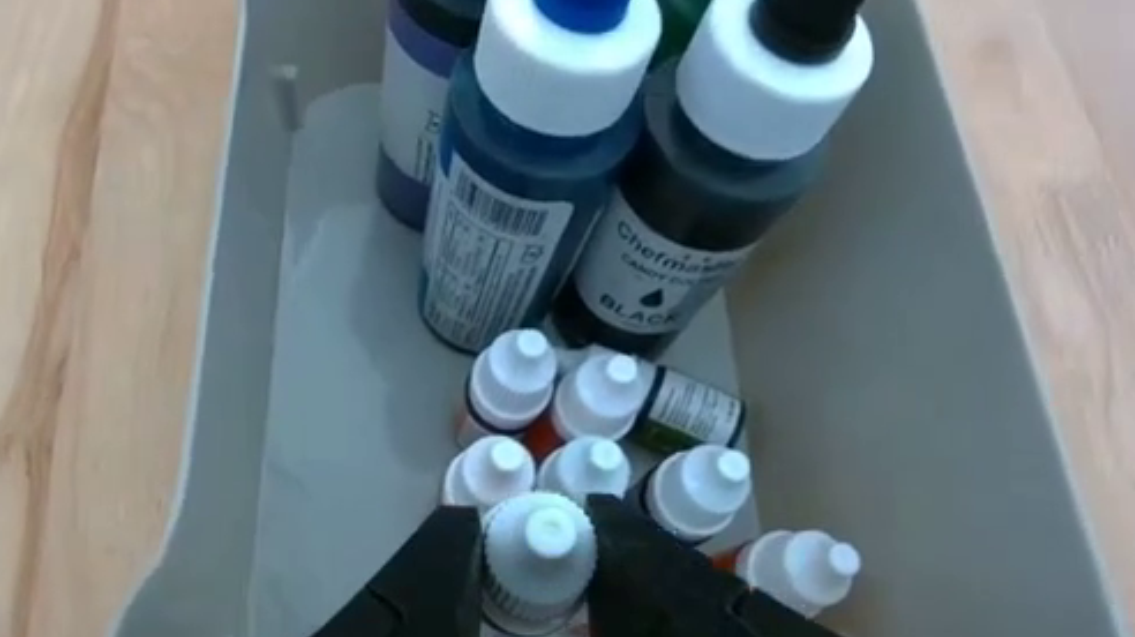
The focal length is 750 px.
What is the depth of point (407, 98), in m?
0.16
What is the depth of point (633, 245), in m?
0.15
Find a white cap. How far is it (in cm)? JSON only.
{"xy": [570, 26], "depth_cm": 11.1}
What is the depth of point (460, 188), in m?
0.14
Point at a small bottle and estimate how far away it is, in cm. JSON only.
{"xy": [538, 135], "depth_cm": 12.3}
